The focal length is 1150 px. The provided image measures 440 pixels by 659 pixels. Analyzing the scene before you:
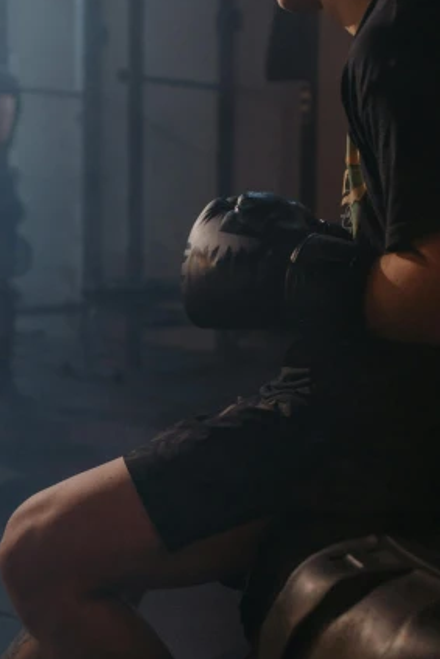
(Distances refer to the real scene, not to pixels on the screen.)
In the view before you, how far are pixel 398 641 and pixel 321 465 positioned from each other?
30cm

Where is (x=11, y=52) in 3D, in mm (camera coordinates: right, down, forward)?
(-1333, -1777, 7317)

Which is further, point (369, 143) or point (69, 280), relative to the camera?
point (69, 280)

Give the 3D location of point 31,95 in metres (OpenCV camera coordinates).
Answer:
(-1.20, -1.49, 7.30)

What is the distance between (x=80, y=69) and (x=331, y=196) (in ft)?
6.87

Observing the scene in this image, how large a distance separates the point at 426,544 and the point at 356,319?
0.91 feet

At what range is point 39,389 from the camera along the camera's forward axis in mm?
5541

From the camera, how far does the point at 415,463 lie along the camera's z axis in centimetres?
131

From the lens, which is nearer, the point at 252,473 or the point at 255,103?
the point at 252,473

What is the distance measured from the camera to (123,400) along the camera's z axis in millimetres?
5224

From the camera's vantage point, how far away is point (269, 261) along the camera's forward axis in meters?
1.31

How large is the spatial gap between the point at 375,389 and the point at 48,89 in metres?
5.65

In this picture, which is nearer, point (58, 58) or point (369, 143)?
point (369, 143)

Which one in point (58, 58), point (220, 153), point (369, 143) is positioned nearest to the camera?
point (369, 143)

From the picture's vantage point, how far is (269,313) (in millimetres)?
1309

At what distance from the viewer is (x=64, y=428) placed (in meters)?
4.61

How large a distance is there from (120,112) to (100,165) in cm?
73

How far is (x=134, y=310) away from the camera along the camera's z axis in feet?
18.7

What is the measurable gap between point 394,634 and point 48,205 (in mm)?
6422

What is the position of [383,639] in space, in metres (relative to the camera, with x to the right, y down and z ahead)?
(0.15, 0.29, 1.09)

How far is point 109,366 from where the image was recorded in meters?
6.27

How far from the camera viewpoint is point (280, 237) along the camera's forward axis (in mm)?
1326

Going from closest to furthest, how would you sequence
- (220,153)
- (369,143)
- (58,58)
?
(369,143), (220,153), (58,58)
